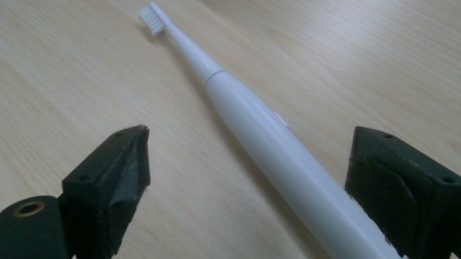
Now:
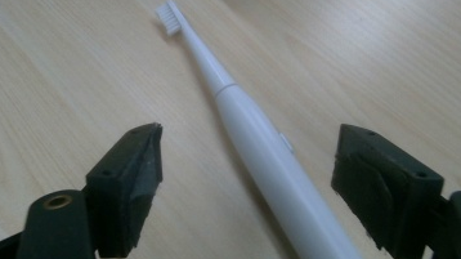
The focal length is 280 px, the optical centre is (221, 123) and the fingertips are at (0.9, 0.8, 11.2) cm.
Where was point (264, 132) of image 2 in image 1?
[258, 111]
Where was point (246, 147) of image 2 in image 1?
[242, 128]
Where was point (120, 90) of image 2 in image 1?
[109, 90]
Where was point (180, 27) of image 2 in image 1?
[164, 26]
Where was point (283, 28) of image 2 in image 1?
[263, 22]
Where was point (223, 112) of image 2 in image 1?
[215, 100]
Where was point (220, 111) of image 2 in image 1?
[212, 99]
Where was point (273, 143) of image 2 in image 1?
[269, 121]
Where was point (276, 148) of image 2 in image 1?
[272, 126]
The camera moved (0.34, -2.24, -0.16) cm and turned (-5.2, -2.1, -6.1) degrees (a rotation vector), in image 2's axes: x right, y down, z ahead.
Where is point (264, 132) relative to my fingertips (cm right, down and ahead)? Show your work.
In image 1: (258, 111)
Lens distortion: small
Without the rotation = (258, 111) rotated by (5.2, 2.1, 6.1) degrees = (271, 90)
Disparity in y = 90 - 132 = -42 px
Pixels from centre = 90 - 123 = -33 px
Depth = (focal length * move down - pixels from centre * move ahead) / disparity = (280 * (-2.24) - (-33) * (-0.16)) / (-42) = (-627.2 - 5.28) / (-42) = -632.48 / (-42) = 15.1 cm
Right of the camera = (x - centre x) * depth / focal length = (264 - 221) * 15.1 / 280 = 2.3 cm
Down from the camera = (y - centre y) * depth / focal length = (132 - 123) * 15.1 / 280 = 0.5 cm
From the fingertips = (right, down, depth) - fingertips = (2.3, 0.5, 15.1) - (0.9, 0.8, 11.2) = (1.4, -0.3, 3.9) cm
If I closed now, would that point be between the fingertips? no
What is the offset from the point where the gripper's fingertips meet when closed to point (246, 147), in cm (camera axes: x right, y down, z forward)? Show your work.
In image 1: (242, 128)
Lens distortion: small
Without the rotation = (242, 128) rotated by (5.2, 2.1, 6.1) degrees = (253, 105)
Disparity in y = 105 - 147 = -42 px
Pixels from centre = 105 - 123 = -18 px
Depth = (focal length * move down - pixels from centre * move ahead) / disparity = (280 * (-2.24) - (-18) * (-0.16)) / (-42) = (-627.2 - 2.88) / (-42) = -630.08 / (-42) = 15.0 cm
Right of the camera = (x - centre x) * depth / focal length = (246 - 221) * 15.0 / 280 = 1.3 cm
Down from the camera = (y - centre y) * depth / focal length = (147 - 123) * 15.0 / 280 = 1.3 cm
From the fingertips = (right, down, depth) - fingertips = (1.3, 1.3, 15.0) - (0.9, 0.8, 11.2) = (0.4, 0.5, 3.8) cm
If I closed now, would that point be between the fingertips? no
